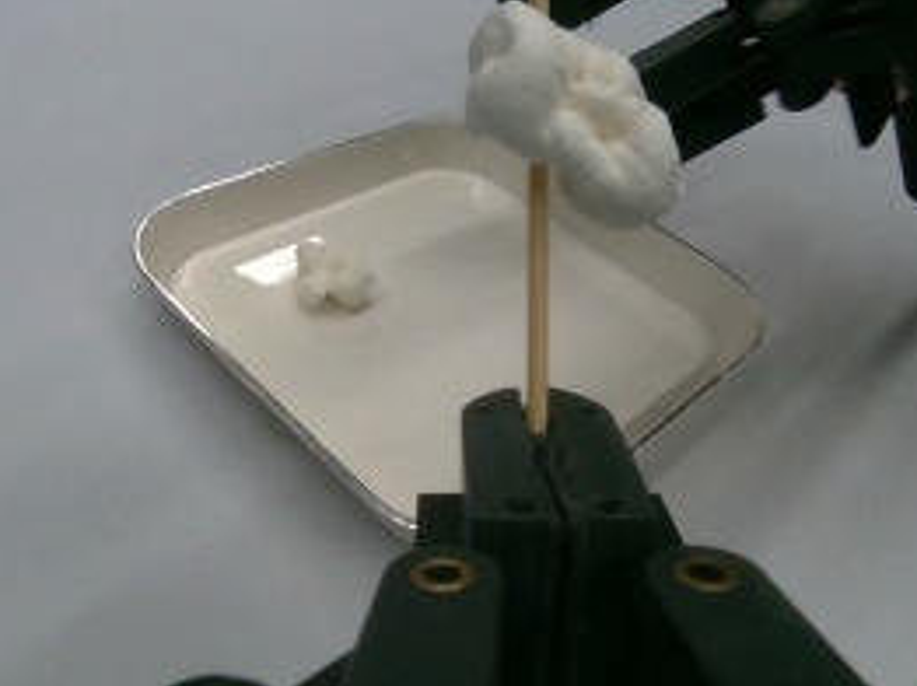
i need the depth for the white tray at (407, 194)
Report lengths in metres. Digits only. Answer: 0.280
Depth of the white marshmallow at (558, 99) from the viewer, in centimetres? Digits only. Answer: 9.7
